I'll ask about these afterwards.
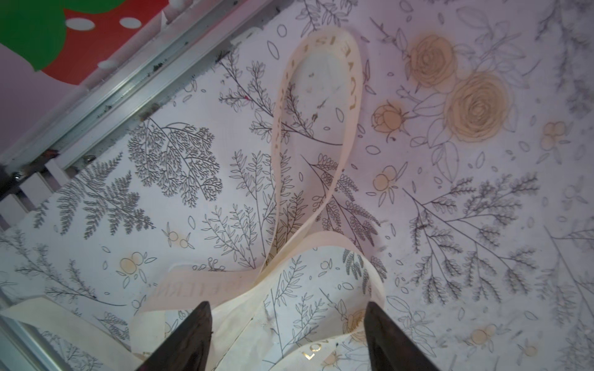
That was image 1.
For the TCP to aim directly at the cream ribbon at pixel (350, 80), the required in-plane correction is 4 centimetres to the right and 9 centimetres up.
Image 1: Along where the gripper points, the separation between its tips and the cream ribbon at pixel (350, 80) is 9 centimetres.
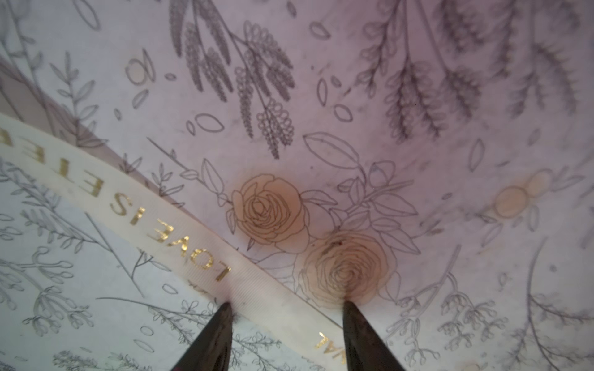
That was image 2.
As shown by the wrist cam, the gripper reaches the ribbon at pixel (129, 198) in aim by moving up.
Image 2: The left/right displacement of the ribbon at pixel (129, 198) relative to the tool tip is 6 centimetres to the left.
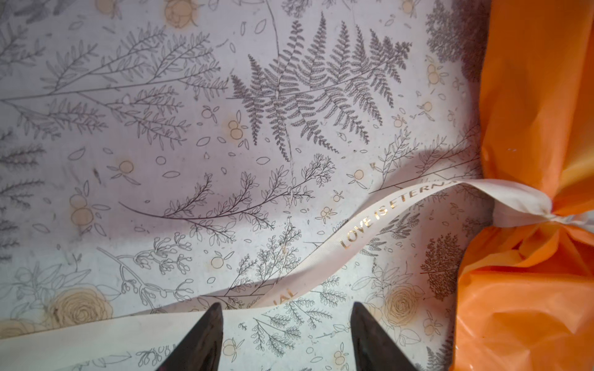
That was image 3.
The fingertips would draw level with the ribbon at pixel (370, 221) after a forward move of 9 centimetres.
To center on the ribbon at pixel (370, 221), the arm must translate right.
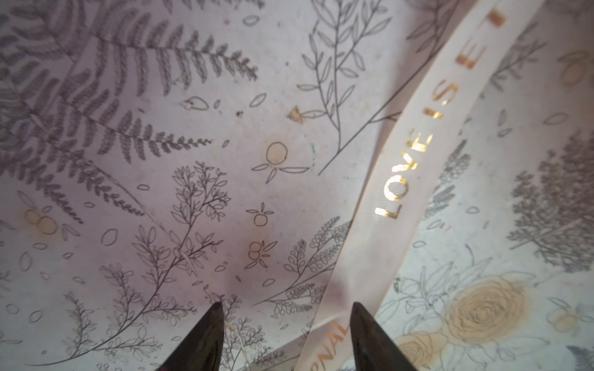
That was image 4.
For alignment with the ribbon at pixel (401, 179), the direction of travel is right.
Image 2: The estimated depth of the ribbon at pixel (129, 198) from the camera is 8 centimetres.
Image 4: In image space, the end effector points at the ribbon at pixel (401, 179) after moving up.
